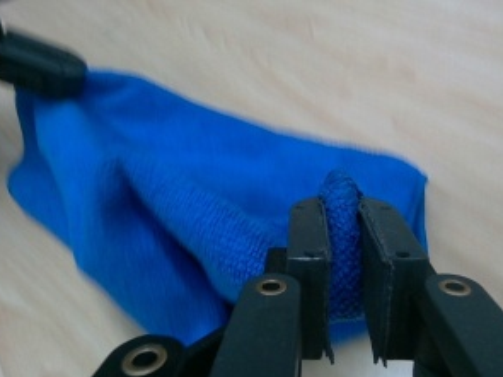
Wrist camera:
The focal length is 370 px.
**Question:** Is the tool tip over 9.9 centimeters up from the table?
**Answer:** no

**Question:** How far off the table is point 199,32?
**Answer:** 0.0 centimeters

